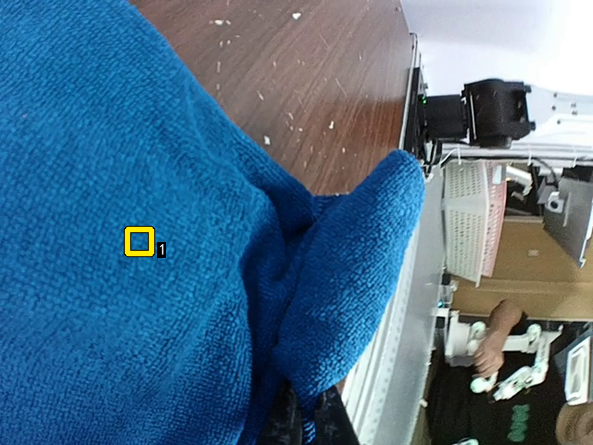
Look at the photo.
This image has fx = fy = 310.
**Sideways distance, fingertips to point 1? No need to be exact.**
4cm to the left

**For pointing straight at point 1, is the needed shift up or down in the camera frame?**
up

